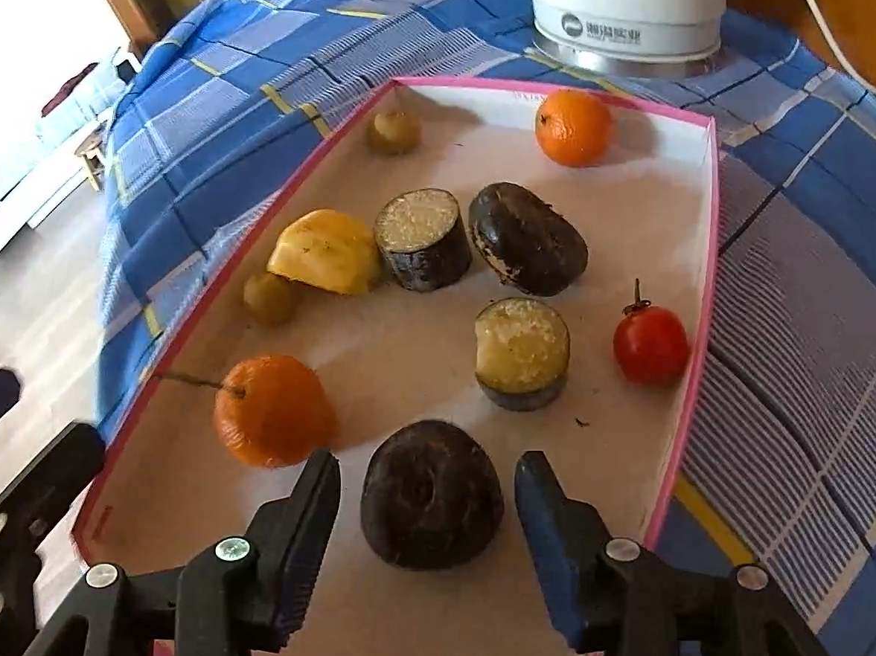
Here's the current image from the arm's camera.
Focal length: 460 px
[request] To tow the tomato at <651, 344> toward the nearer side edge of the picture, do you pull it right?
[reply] yes
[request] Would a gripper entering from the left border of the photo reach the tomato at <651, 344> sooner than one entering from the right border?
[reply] no
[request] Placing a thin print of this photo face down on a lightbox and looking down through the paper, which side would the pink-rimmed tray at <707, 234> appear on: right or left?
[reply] left
